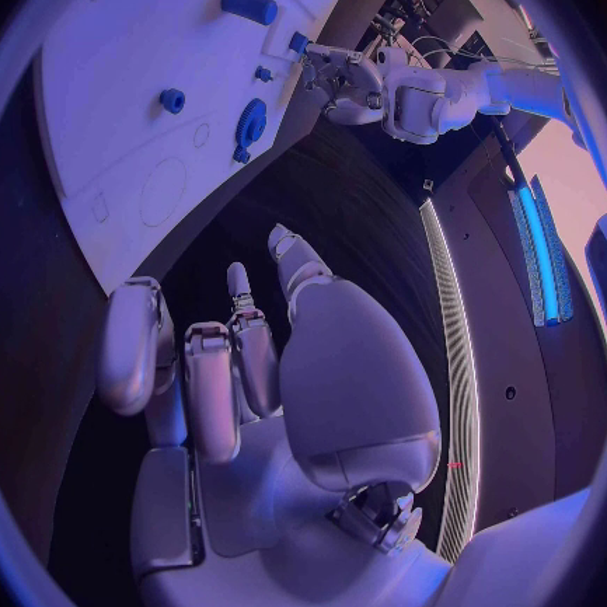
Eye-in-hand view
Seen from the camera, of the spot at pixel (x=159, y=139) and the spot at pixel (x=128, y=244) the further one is the spot at pixel (x=128, y=244).
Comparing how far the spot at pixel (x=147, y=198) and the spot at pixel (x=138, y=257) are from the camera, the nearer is the spot at pixel (x=147, y=198).
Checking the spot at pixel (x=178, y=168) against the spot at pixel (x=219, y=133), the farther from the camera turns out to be the spot at pixel (x=219, y=133).
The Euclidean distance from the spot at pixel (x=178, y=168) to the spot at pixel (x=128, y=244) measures three inches.
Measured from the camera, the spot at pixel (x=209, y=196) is ten inches away.
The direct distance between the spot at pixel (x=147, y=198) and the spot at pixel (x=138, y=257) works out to two inches.
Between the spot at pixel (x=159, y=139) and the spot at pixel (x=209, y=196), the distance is six inches.
